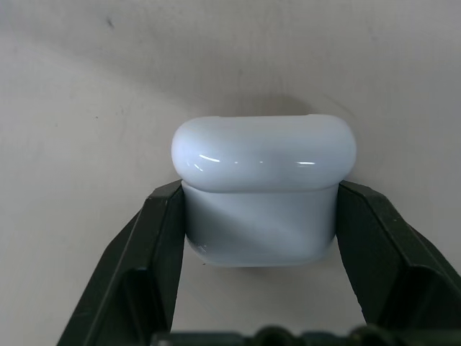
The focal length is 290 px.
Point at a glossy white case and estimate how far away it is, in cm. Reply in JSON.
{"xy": [261, 176], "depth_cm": 7.8}
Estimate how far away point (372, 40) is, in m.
0.091
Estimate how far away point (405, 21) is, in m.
0.091
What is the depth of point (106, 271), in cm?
6.2
